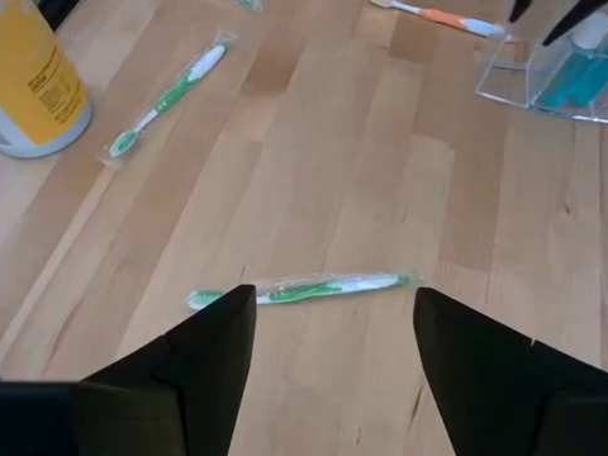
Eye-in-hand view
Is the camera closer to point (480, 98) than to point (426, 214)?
no
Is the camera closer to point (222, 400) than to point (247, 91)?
yes
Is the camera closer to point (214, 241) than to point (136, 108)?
yes
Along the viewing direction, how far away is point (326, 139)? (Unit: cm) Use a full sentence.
The depth of point (326, 139) is 41.8 cm.
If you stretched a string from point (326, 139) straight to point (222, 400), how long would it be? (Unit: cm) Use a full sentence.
Going straight from point (326, 139) to point (222, 400) covers 36.5 cm.
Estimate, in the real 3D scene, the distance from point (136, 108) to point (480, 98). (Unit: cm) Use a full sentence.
Measured in 3D, the distance from point (136, 108) to point (480, 98) is 37.0 cm.
